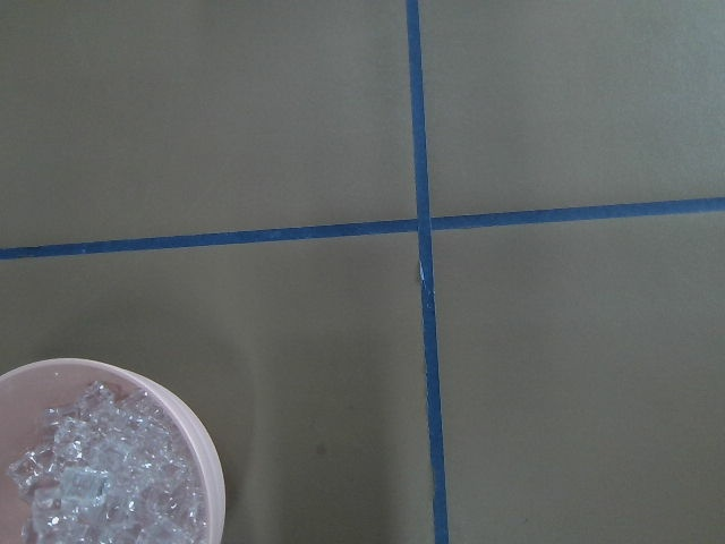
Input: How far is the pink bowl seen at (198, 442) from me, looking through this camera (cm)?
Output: 32.7 cm
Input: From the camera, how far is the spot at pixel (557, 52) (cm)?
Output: 41.9 cm
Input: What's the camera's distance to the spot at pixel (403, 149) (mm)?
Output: 425 mm
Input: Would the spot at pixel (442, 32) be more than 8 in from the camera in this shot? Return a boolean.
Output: True
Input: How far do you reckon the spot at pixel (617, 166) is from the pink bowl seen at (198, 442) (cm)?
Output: 35.9 cm
